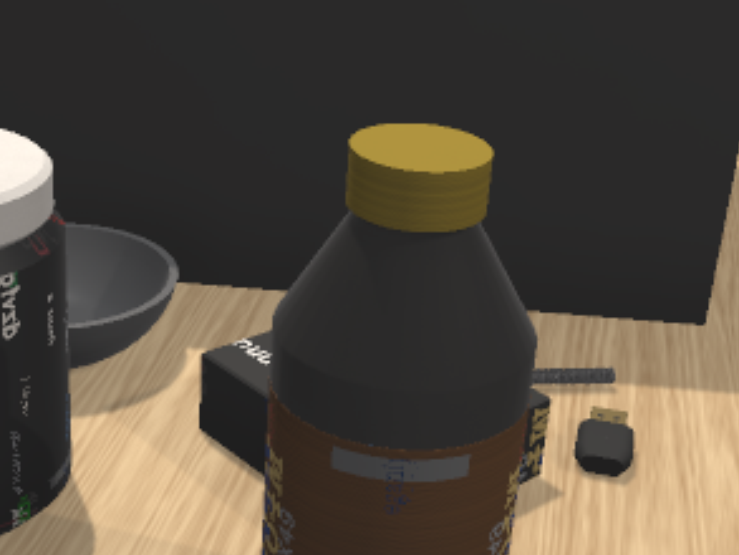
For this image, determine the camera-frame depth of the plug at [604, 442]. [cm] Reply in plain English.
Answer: Roughly 43.0 cm.
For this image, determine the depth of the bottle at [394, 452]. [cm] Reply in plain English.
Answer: Roughly 28.1 cm.
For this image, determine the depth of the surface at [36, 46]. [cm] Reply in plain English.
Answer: Roughly 49.7 cm.
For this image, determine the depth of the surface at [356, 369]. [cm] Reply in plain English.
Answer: Roughly 27.7 cm.
